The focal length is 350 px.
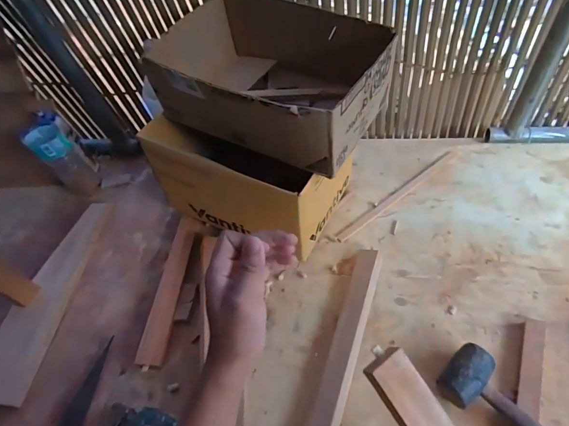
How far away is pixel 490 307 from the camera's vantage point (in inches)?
25.53

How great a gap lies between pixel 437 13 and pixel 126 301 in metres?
0.912

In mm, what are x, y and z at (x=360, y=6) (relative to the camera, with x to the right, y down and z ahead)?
(170, -458, 752)

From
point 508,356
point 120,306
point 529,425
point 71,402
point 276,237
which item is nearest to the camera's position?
point 276,237

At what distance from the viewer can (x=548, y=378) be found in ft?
1.833

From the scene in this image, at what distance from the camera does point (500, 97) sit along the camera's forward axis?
2.868ft

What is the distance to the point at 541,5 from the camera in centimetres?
68.0

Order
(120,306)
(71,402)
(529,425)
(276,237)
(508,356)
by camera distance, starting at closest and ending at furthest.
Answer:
(276,237) → (529,425) → (508,356) → (71,402) → (120,306)

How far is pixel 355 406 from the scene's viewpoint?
58.3cm

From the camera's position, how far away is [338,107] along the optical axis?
1.617 feet

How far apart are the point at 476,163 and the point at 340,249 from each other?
42.1cm

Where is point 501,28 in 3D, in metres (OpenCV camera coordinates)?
(0.486, -0.413, 0.735)

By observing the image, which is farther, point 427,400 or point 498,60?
point 498,60

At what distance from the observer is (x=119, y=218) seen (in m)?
0.918

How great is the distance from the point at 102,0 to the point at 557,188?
1.127 m

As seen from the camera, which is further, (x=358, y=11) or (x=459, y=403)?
(x=358, y=11)

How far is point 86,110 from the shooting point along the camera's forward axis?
3.325 feet

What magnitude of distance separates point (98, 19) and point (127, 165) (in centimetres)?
38.8

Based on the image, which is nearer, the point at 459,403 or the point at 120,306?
the point at 459,403

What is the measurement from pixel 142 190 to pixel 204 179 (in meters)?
0.339

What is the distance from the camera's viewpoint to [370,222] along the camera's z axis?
80.6cm

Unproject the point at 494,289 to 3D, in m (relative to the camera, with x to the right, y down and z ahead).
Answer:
(0.420, 0.153, 0.666)

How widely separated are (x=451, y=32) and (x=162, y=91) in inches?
25.30
